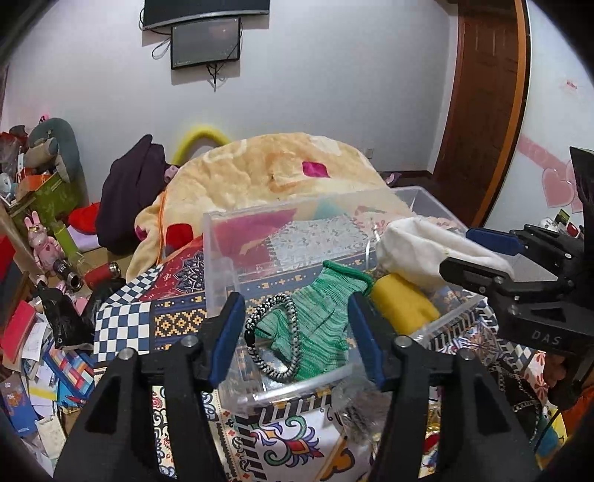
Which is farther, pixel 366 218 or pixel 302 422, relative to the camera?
pixel 366 218

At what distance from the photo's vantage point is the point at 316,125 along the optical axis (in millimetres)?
1454

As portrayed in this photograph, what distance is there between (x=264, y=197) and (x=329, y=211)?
15.98 inches

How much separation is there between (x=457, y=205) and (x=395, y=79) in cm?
130.8

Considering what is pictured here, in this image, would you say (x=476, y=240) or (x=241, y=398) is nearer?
(x=241, y=398)

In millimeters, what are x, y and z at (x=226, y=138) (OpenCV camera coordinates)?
(-452, -641, 1299)

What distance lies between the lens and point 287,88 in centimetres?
122.0

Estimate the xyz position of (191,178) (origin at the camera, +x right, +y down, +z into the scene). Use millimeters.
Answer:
(-329, -188, 632)

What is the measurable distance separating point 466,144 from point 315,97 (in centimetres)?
145.4

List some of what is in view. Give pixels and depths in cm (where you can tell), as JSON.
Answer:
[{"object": "green knit glove", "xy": [323, 312], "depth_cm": 17.4}, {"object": "black-and-white braided cord", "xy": [275, 334]}, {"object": "wooden door", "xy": [483, 111]}, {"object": "yellow sponge", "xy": [405, 304], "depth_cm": 17.7}, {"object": "clear plastic box", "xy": [223, 241]}, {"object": "white cloth", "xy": [420, 248], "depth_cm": 17.4}]

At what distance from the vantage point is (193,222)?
0.51m

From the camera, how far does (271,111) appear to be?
4.245ft

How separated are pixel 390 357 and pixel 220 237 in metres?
0.18

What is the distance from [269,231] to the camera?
0.739 feet

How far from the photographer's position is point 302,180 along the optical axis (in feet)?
2.04

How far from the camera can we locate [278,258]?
0.25 m

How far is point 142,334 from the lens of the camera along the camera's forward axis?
0.18 metres

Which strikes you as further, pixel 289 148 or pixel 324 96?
pixel 324 96
